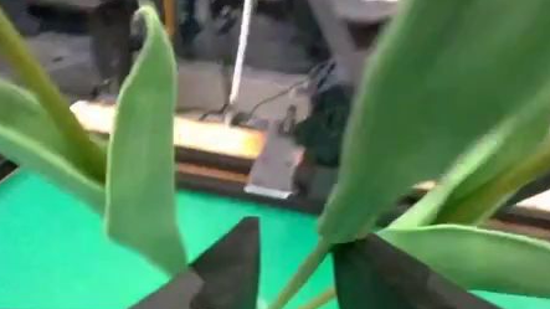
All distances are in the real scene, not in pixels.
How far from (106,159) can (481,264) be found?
9.1cm

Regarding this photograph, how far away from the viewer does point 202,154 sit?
1.707ft

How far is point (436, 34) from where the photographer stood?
0.220ft

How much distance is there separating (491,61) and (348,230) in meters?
0.044

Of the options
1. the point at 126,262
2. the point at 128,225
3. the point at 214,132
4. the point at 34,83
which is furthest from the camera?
the point at 214,132

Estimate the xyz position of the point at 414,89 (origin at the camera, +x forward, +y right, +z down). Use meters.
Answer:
(0.073, 0.025, -0.012)

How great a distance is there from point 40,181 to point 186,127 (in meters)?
0.213

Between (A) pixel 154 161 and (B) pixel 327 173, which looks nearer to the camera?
(A) pixel 154 161

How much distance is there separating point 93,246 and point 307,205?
22.7cm

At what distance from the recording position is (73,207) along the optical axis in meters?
0.421

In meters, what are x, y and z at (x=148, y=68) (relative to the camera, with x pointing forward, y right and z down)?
(0.073, -0.023, -0.016)

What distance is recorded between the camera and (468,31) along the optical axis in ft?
0.220

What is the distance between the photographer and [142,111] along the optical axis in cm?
7.7

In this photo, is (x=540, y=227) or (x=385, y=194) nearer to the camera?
(x=385, y=194)

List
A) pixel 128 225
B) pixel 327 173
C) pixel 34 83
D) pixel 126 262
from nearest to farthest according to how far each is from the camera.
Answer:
pixel 34 83, pixel 128 225, pixel 126 262, pixel 327 173

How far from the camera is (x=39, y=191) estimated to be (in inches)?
17.16

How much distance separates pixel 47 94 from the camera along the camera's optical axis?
2.88 inches

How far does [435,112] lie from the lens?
76 millimetres

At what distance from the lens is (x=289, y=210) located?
0.462m

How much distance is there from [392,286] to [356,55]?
0.372 m

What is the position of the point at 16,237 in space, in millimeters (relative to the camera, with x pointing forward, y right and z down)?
(375, -249, 80)

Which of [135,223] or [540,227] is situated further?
[540,227]
